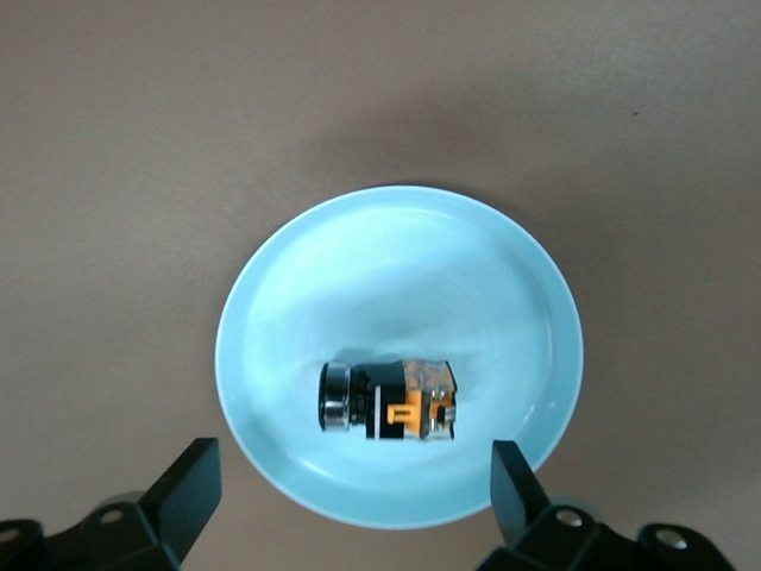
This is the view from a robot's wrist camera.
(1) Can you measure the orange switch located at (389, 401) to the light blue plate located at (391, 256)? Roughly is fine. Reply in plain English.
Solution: Going straight from the orange switch to the light blue plate covers 7cm.
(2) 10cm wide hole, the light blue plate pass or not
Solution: no
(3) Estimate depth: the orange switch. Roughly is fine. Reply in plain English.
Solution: From the lens, the orange switch is about 22cm away.
